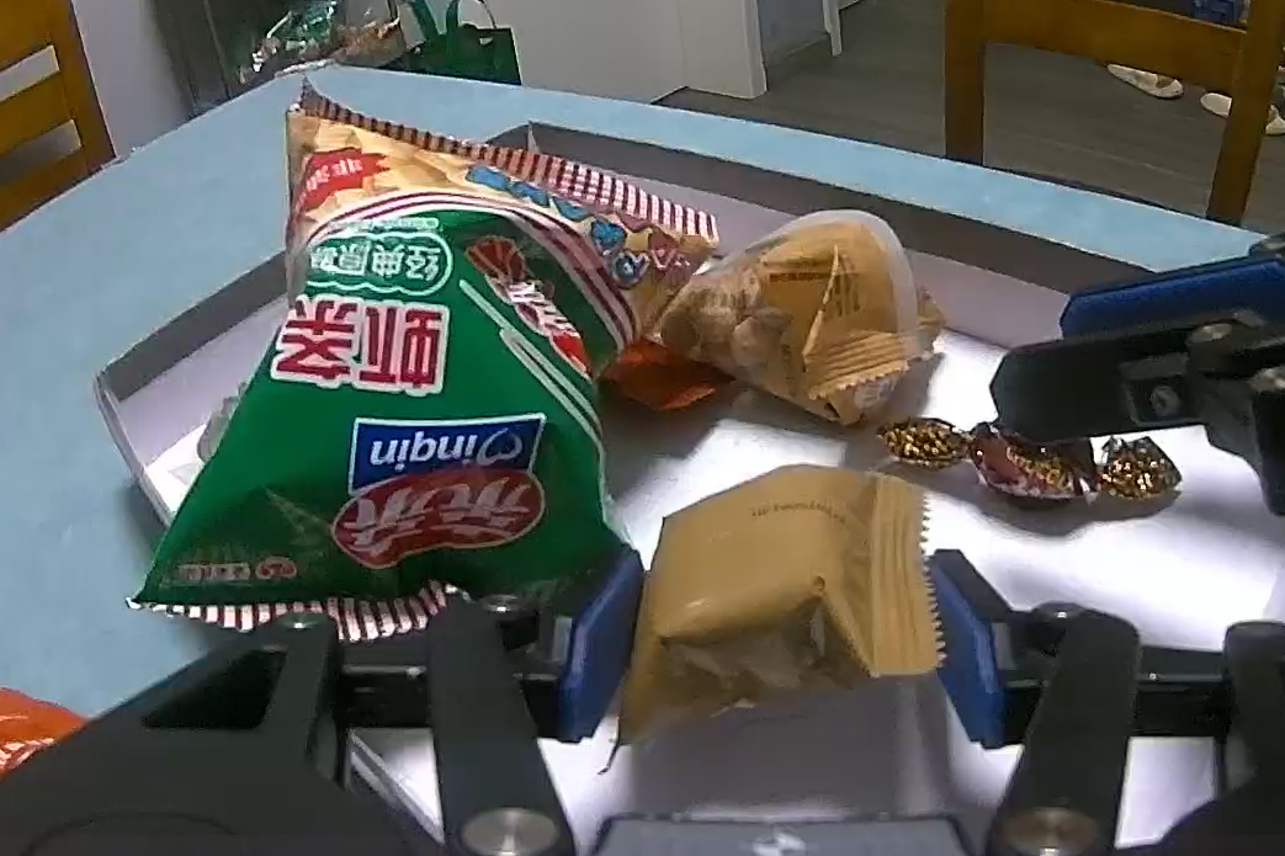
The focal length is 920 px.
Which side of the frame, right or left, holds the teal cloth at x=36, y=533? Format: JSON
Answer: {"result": "left"}
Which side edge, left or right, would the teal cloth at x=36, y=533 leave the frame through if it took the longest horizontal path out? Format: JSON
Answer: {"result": "right"}
